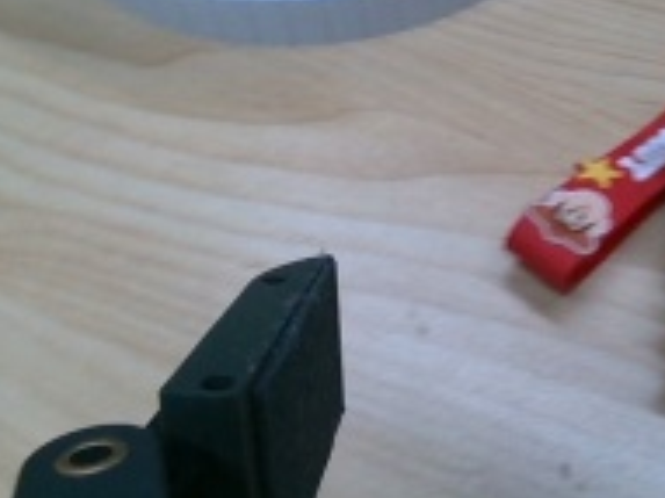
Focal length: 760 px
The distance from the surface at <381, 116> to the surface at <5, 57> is 10.8 cm.
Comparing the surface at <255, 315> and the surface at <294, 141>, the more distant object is the surface at <294, 141>.
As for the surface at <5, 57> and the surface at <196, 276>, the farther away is the surface at <5, 57>.
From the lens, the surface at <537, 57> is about 20.3 cm away.
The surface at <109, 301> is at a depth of 17.9 cm.
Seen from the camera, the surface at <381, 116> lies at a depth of 19.8 cm.
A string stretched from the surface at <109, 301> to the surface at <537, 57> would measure 12.4 cm.
